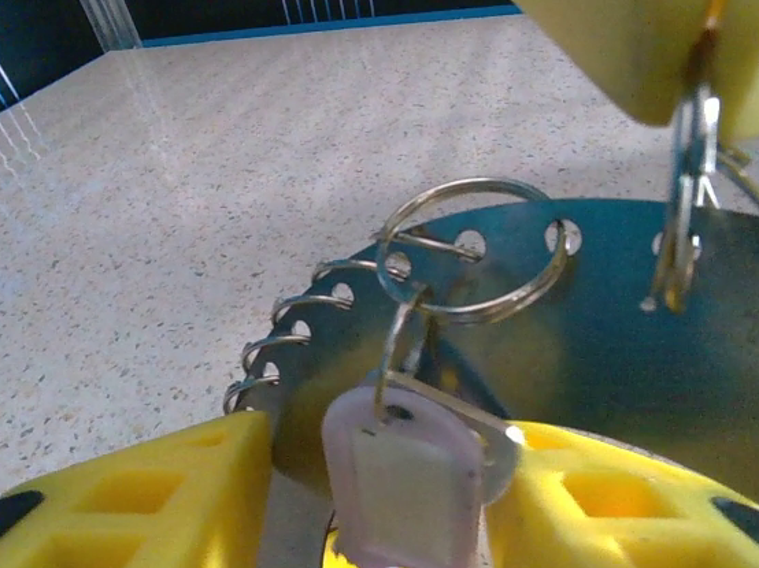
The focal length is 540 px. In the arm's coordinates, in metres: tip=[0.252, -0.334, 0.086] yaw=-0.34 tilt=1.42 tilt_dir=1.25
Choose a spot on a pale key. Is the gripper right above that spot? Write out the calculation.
Pale key: pixel (400, 493)
Spot straight below the gripper: below the picture
Gap right in the picture ≈ 0.006 m
Gap up in the picture ≈ -0.020 m (measured parallel to the ground, though from here the point appears above the landing spot)
Picture right, in the arm's axes = (cos(yaw), sin(yaw)) = (cos(-0.34), sin(-0.34)) = (0.943, -0.333)
Picture up, in the arm's axes = (-sin(yaw), cos(yaw)) = (0.333, 0.943)
Move = gap right · picture right + gap up · picture up = 0.006 · (0.943, -0.333) + (-0.020) · (0.333, 0.943) = (-0.001, -0.021) m
New position = tip + move = (0.252, -0.334) + (-0.001, -0.021) = (0.251, -0.355) m
Length of the move = √((-0.001)² + (-0.021)²) = 0.021 m
Lined up (within 0.02 m)? 0.021 ≥ 0.02, so no
